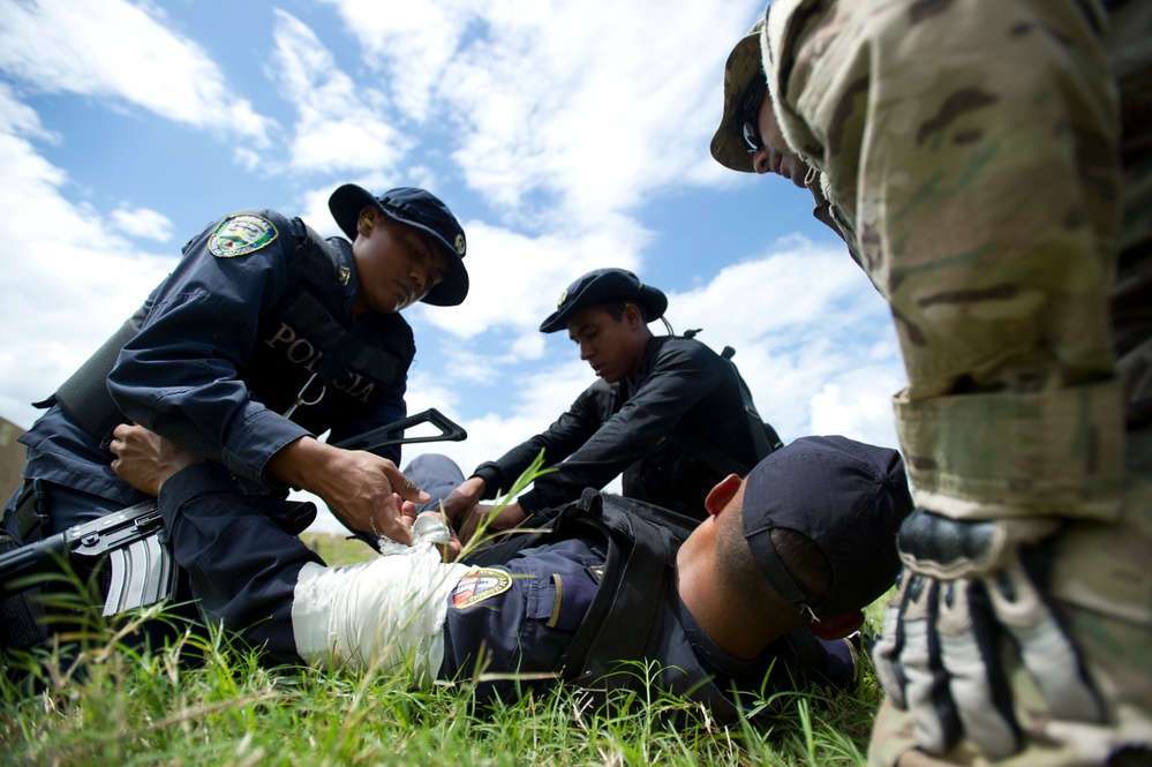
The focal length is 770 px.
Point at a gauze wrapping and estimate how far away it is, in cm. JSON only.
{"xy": [379, 607], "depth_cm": 92.6}
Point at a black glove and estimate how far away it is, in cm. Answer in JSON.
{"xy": [972, 629], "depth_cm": 49.6}
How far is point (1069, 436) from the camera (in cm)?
47.1
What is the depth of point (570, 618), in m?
0.947
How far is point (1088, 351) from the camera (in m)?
0.469
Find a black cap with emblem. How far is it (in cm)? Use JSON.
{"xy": [416, 217], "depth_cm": 163.6}
